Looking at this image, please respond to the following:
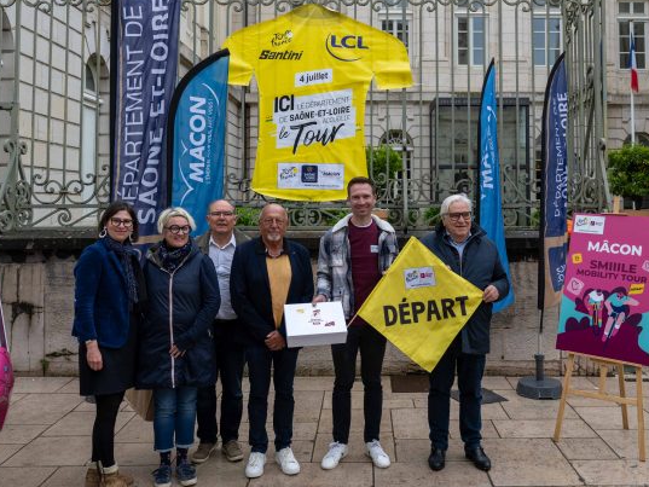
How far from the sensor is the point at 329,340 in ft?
14.6

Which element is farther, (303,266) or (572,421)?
(572,421)

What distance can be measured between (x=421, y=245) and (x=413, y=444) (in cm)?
165

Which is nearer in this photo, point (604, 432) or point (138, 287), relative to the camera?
point (138, 287)

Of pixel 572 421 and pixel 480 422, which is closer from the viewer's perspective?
pixel 480 422

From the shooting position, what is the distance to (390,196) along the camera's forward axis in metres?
7.38

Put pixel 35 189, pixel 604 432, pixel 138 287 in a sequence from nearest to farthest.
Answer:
pixel 138 287 → pixel 604 432 → pixel 35 189

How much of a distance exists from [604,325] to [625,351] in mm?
238

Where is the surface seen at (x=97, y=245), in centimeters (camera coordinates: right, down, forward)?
(-145, 2, 410)

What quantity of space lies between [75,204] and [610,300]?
5400 mm

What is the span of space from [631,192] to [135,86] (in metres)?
20.9

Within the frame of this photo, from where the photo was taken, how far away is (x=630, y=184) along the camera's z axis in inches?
902

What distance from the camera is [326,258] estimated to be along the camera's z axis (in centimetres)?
485

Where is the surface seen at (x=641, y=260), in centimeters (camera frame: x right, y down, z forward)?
(245, 13, 519)

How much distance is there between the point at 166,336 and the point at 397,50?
13.1 feet

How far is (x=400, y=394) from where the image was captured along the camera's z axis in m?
6.64

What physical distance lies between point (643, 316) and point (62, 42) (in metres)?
9.12

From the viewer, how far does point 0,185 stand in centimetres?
718

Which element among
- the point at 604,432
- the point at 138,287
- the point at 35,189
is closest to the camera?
the point at 138,287

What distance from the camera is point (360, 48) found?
6659mm

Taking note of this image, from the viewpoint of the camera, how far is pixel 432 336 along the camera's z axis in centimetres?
475

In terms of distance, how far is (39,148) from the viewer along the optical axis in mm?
10449

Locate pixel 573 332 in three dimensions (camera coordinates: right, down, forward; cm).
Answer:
(201, 73, 539)
